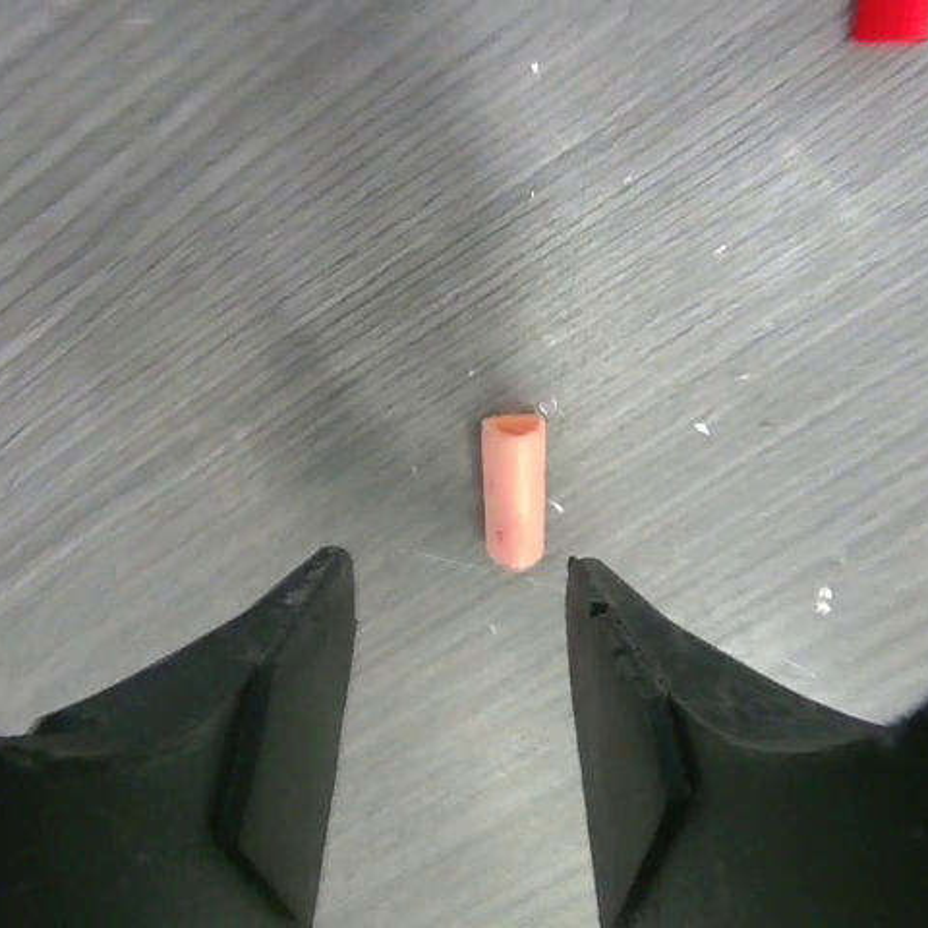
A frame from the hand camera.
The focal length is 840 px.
Prompt: Hey, how wide's the salmon pink pen cap at (515, 434) in m? Just the number.
Response: 0.013

